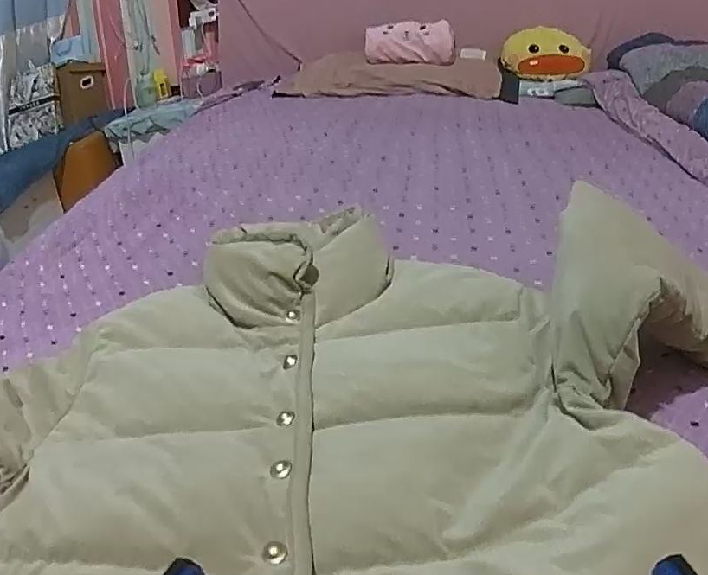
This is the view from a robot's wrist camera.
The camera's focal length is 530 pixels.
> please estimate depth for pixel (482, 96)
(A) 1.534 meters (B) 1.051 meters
(A) 1.534 meters
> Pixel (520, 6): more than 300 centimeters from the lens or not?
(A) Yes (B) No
(B) No
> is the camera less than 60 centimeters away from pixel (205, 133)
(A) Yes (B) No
(B) No
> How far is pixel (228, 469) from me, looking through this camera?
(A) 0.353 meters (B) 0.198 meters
(A) 0.353 meters
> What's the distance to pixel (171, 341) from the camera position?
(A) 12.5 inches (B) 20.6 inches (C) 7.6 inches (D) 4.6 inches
(B) 20.6 inches
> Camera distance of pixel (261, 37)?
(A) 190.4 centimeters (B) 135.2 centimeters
(A) 190.4 centimeters
